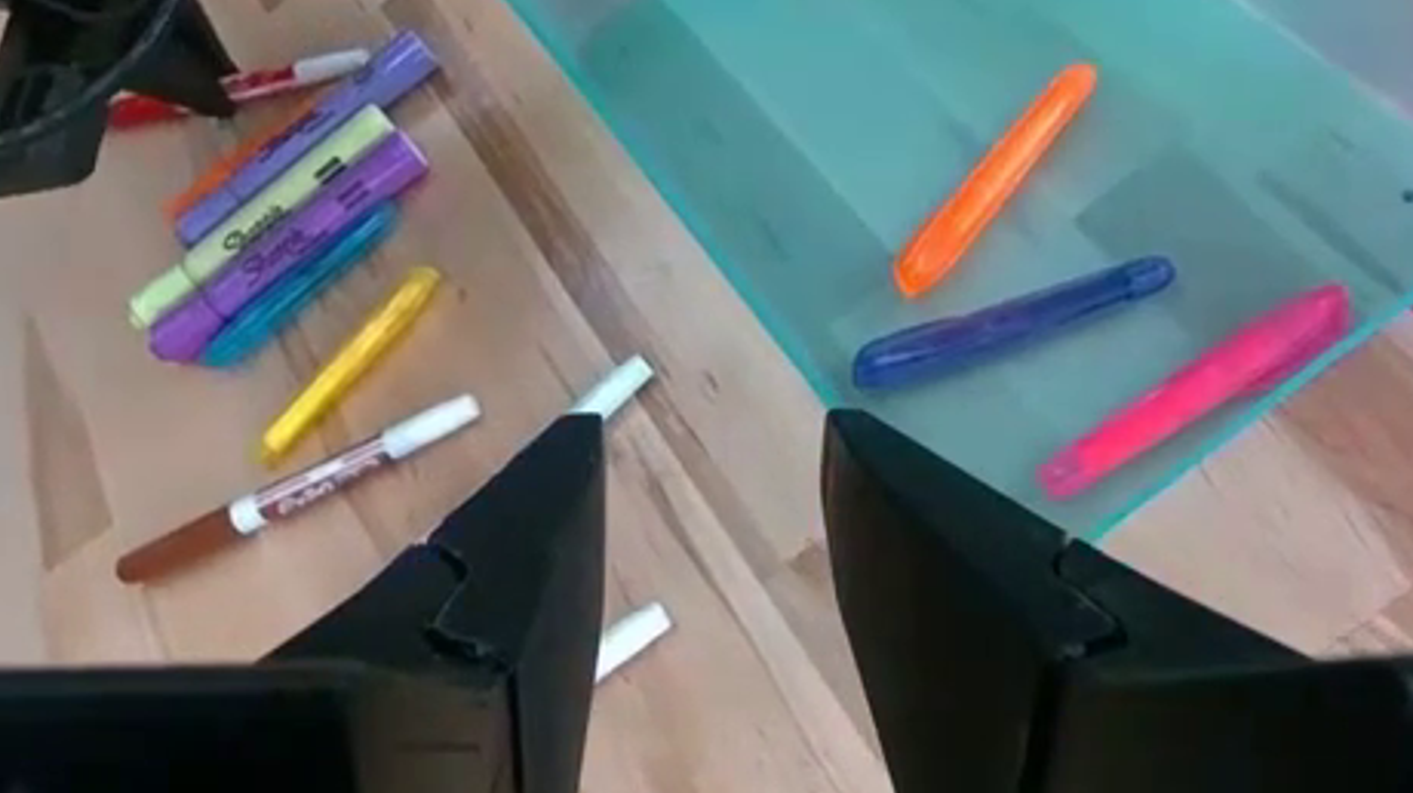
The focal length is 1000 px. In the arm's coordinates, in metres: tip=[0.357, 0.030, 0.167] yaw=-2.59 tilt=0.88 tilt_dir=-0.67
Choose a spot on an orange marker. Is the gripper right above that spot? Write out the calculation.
Orange marker: at (956, 228)
Spot straight below the gripper: (932, 626)
Error right in the image: about 0.022 m
Error up in the image: about 0.106 m
Image right, in the arm's axes = (cos(yaw), sin(yaw)) = (cos(-2.59), sin(-2.59)) = (-0.852, -0.524)
Image up, in the arm's axes = (-sin(yaw), cos(yaw)) = (0.524, -0.852)
Move = error right * image right + error up * image up = 0.022 * (-0.852, -0.524) + 0.106 * (0.524, -0.852) = (0.037, -0.102) m
Target = tip + move = (0.357, 0.030) + (0.037, -0.102) = (0.394, -0.072) m
Length of the move = sqrt(0.037^2 + (-0.102)^2) = 0.109 m
Lined up (within 0.02 m)? 0.109 >= 0.02, so no
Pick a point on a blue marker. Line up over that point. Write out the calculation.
Blue marker: at (941, 345)
Spot straight below the gripper: (932, 626)
Error right in the image: about 0.013 m
Error up in the image: about 0.072 m
Image right, in the arm's axes = (cos(yaw), sin(yaw)) = (cos(-2.59), sin(-2.59)) = (-0.852, -0.524)
Image up, in the arm's axes = (-sin(yaw), cos(yaw)) = (0.524, -0.852)
Move = error right * image right + error up * image up = 0.013 * (-0.852, -0.524) + 0.072 * (0.524, -0.852) = (0.027, -0.068) m
Target = tip + move = (0.357, 0.030) + (0.027, -0.068) = (0.384, -0.038) m
Length of the move = sqrt(0.027^2 + (-0.068)^2) = 0.073 m
Lined up to begin with (within 0.02 m)? 0.073 >= 0.02, so no
